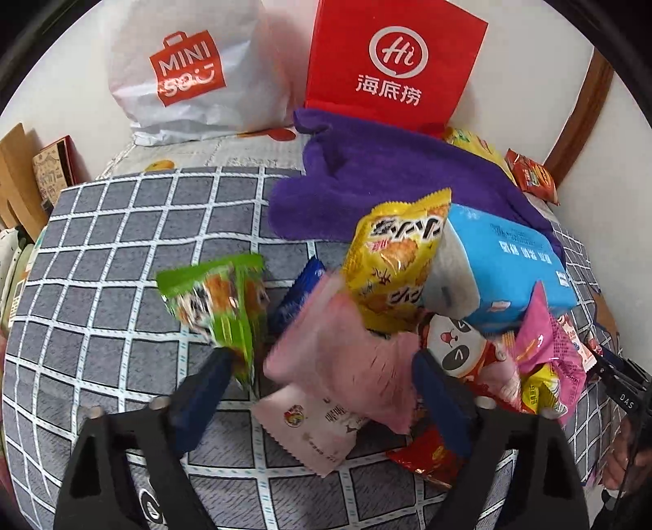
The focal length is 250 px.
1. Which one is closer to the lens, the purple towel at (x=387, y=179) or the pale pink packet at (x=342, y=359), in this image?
The pale pink packet
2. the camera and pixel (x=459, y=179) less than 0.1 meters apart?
Nope
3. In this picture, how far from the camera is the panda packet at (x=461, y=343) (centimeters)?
11.5 centimeters
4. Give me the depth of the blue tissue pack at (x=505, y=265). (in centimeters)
13.3 centimeters
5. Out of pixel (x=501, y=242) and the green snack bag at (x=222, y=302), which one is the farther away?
Pixel (x=501, y=242)
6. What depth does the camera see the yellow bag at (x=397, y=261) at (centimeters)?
12.0 centimeters
